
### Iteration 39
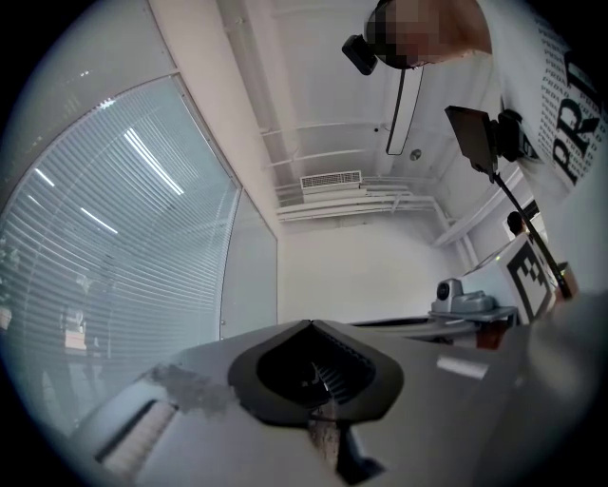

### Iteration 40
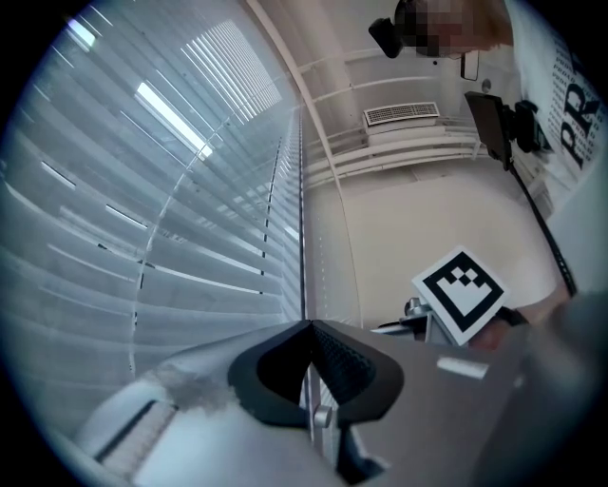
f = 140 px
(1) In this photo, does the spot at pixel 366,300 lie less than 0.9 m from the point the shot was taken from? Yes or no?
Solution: no
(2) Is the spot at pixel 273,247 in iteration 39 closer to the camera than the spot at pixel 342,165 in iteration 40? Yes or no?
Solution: no
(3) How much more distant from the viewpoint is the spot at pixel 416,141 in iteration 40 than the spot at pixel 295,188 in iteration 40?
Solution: 0.99 m
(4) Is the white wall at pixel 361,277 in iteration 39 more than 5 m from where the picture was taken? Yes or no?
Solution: no
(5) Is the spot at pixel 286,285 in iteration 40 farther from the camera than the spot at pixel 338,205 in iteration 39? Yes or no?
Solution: no
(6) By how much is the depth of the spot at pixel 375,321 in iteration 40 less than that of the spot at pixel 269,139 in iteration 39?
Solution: 0.65 m
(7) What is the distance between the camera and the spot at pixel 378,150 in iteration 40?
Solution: 1.41 m
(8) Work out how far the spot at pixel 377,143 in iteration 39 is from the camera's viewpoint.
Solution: 1.91 m
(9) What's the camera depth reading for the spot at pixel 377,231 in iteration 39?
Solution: 2.58 m
